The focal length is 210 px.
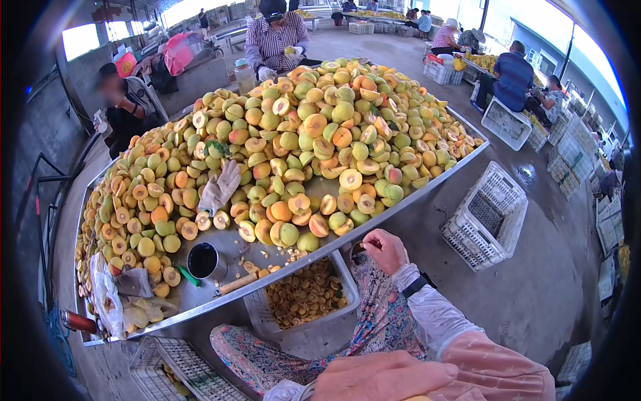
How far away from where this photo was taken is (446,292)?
2.612ft

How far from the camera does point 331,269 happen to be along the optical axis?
2.667 feet

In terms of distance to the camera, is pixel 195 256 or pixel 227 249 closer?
pixel 195 256

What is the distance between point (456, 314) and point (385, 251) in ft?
0.694

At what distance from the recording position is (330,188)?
701 mm

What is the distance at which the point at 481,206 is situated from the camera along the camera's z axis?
39.84 inches

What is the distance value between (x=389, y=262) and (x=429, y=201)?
2.548 feet

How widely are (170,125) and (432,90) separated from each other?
2.485 metres

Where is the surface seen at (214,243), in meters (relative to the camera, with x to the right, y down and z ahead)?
(-0.335, 0.138, 0.545)

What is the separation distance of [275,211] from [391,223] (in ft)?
2.110

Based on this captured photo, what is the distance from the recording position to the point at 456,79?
1859 millimetres

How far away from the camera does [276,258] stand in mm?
535

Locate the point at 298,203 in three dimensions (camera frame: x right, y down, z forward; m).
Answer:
(-0.073, 0.015, 0.561)

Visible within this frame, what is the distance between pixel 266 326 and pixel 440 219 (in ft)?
3.173

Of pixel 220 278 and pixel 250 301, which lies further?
pixel 250 301

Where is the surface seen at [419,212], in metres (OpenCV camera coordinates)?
(0.502, 0.079, 1.018)

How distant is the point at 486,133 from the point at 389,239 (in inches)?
71.03

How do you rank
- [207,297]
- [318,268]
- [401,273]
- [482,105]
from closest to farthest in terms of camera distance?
[401,273] < [207,297] < [318,268] < [482,105]

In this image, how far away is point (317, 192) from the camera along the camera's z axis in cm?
72.4

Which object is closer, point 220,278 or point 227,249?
point 220,278

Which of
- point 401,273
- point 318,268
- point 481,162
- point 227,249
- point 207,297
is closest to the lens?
point 401,273

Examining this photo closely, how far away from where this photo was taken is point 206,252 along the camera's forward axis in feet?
1.579

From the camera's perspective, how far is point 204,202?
554mm
